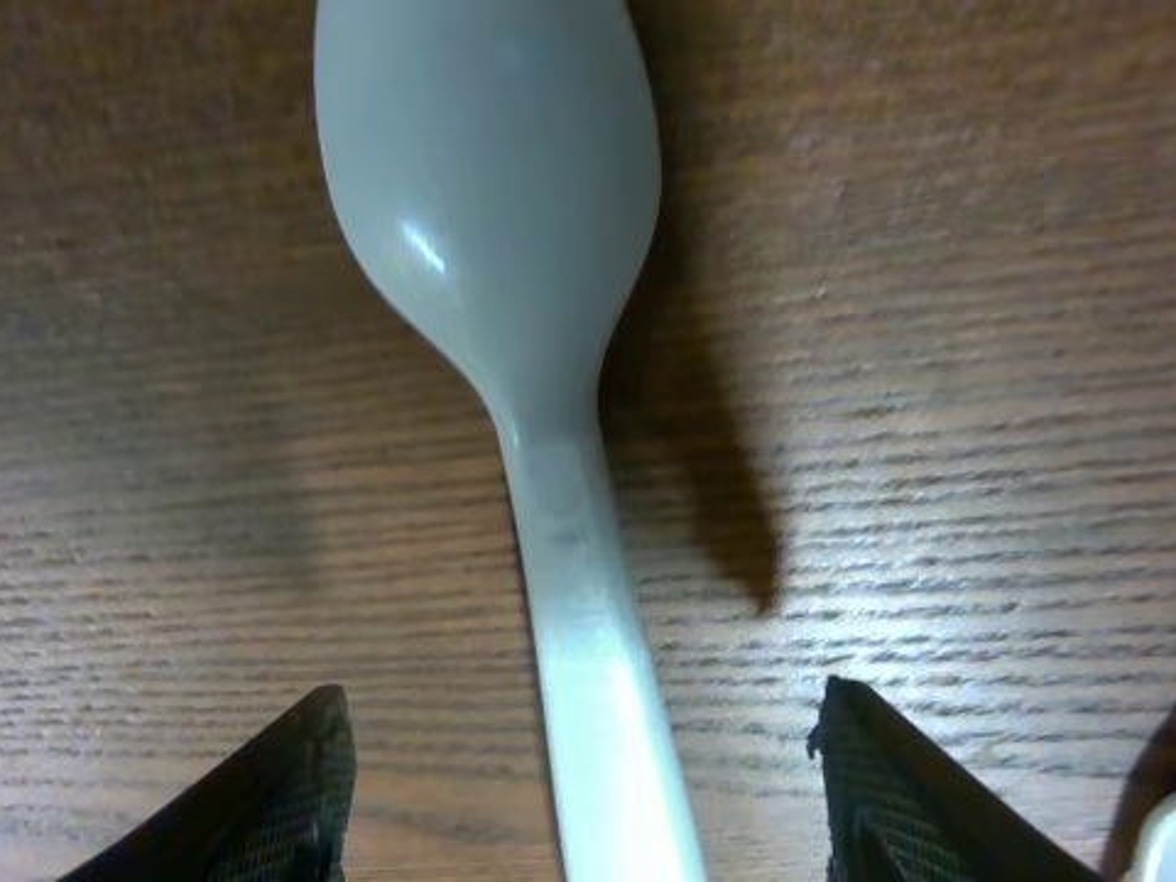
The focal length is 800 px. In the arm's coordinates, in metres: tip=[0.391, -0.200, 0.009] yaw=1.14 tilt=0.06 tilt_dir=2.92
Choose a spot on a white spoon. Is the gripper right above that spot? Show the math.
White spoon: at (483, 94)
Spot straight below the gripper: (565, 682)
Error right in the image ≈ -0.008 m
Error up in the image ≈ 0.070 m
Image right, in the arm's axes = (cos(yaw), sin(yaw)) = (cos(1.14), sin(1.14)) = (0.418, 0.909)
Image up, in the arm's axes = (-sin(yaw), cos(yaw)) = (-0.909, 0.418)
Move = error right × image right + error up × image up = -0.008 × (0.418, 0.909) + 0.070 × (-0.909, 0.418) = (-0.067, 0.022) m
New position = tip + move = (0.391, -0.200) + (-0.067, 0.022) = (0.324, -0.178) m
Distance to move = √((-0.067)² + 0.022²) = 0.071 m
Lined up (within 0.02 m)? 0.071 ≥ 0.02, so no
